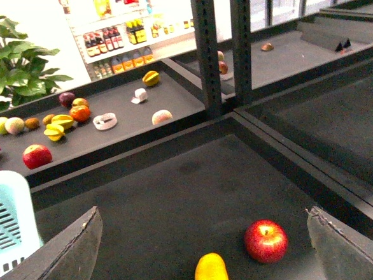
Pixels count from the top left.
| TCP to the red apple located at (266, 241) along tool axis | 251 millimeters |
| the basket located at (0, 216) target offset from the jaw tips | left 290 millimeters / down 213 millimeters / forward 220 millimeters |
| required lateral move for the red apple located at (266, 241) | right |
